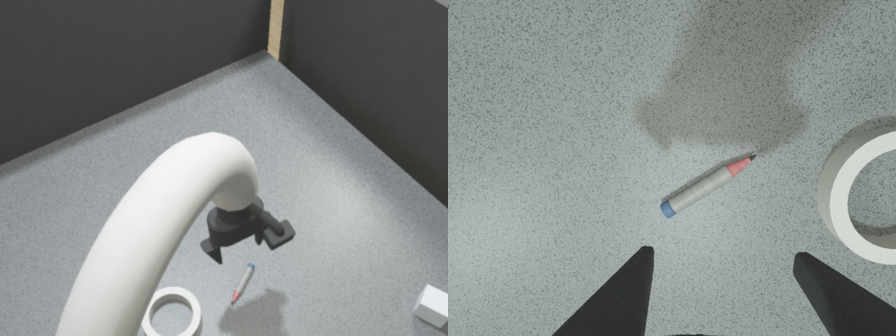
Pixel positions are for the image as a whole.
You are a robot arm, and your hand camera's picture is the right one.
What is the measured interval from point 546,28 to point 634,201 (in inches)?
5.94

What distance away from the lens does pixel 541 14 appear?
0.237 m

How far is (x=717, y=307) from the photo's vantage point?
0.276 m

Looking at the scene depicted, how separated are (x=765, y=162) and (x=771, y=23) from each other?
103 mm

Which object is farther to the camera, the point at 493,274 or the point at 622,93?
the point at 493,274

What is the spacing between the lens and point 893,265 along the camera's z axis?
0.259 meters

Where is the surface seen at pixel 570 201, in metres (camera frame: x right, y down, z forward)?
(-0.086, 0.029, 0.265)

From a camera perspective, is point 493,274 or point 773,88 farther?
point 493,274

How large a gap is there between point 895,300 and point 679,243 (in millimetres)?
188

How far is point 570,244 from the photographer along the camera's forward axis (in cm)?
27.3

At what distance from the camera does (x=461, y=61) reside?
0.812 feet

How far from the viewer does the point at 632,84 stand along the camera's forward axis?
243 millimetres

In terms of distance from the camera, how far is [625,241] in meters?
0.269

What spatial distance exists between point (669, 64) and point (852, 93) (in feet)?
0.456

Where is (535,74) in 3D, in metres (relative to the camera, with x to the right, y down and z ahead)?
(-0.107, -0.073, 0.246)

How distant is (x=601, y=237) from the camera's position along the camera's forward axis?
27.0 cm
